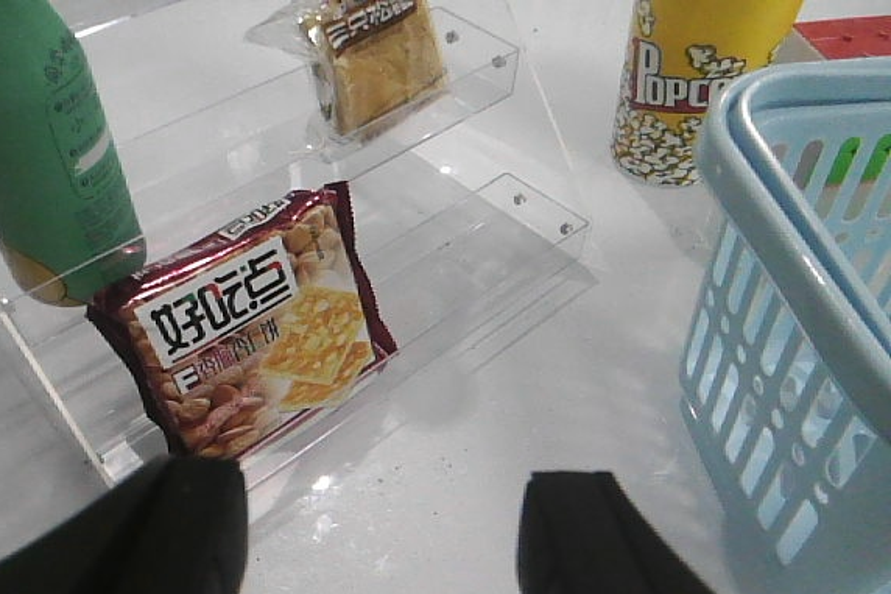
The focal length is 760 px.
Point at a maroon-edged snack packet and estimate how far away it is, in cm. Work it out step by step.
Position in the image: (242, 334)
Endpoints: (140, 389), (363, 272)
Size in the image = √((363 - 140)² + (389 - 272)²) = 252 px
True size ≈ 13.4 cm
Distance = focal length · true size / size in the image = 760 · 13.4 / 252 = 40.4 cm
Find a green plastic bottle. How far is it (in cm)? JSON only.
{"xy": [3, 74], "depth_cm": 29.1}
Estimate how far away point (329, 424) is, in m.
0.45
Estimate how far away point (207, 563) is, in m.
0.09
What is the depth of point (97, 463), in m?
0.36
